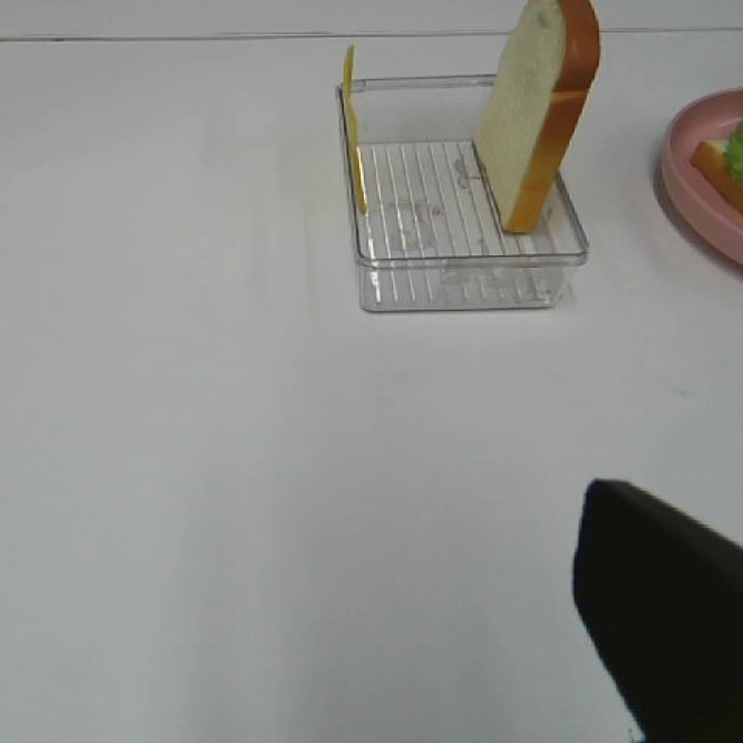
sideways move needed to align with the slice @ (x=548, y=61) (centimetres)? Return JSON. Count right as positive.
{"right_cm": 16.8}
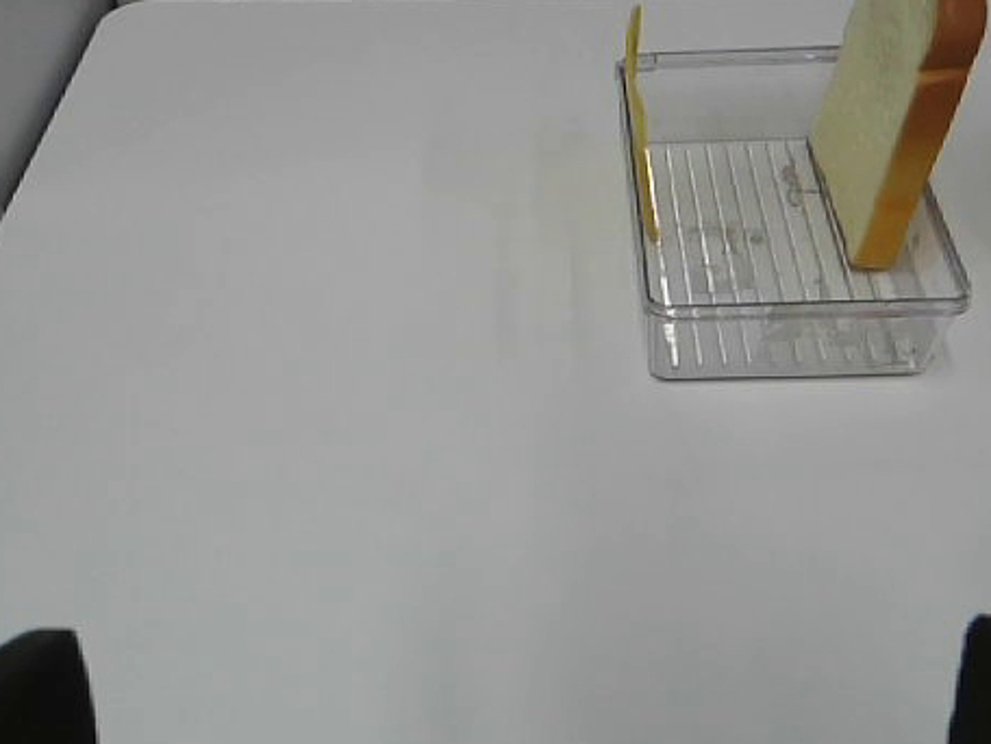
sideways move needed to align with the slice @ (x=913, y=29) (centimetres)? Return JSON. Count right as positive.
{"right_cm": 16.8}
